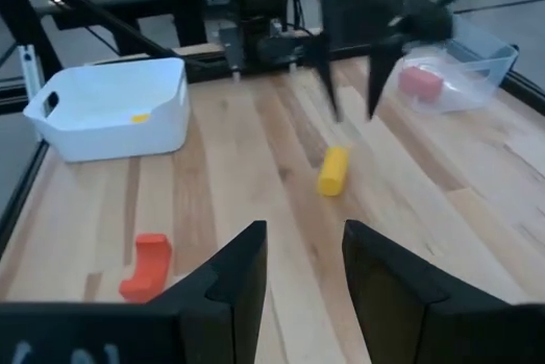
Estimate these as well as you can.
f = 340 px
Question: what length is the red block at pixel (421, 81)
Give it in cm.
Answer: approximately 6.9 cm

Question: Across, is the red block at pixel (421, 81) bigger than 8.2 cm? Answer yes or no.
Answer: no

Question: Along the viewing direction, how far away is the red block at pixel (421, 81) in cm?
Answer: approximately 48.8 cm

